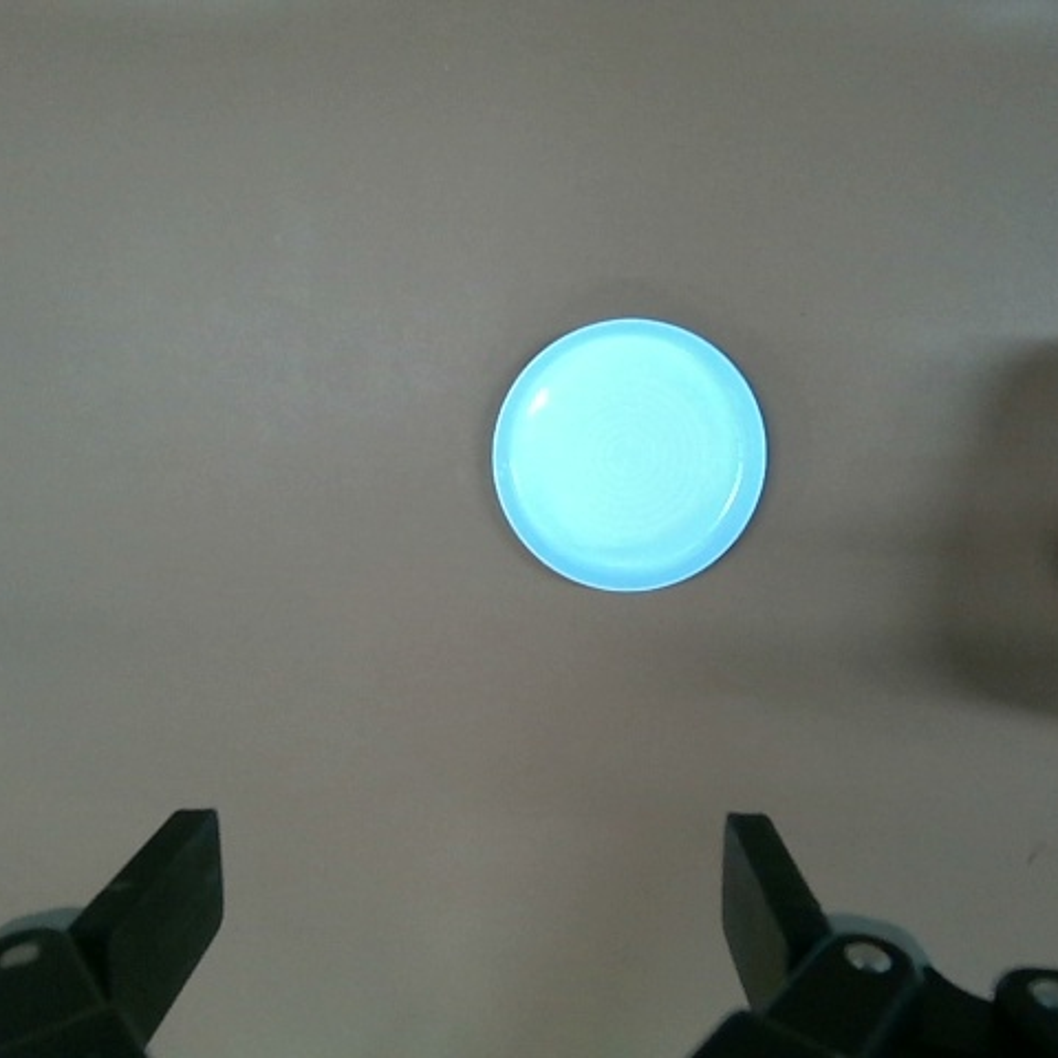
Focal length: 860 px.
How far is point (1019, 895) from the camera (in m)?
0.616
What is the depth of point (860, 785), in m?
0.617
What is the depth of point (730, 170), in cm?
57.3
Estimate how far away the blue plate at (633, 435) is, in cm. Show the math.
Actual size ≈ 18.5 cm
Edges: (494, 455), (765, 455)
Size in pixels = 765 - 494 = 271 px
Depth = focal length * actual size / size in pixels = 860 * 18.5 / 271 = 58.7 cm
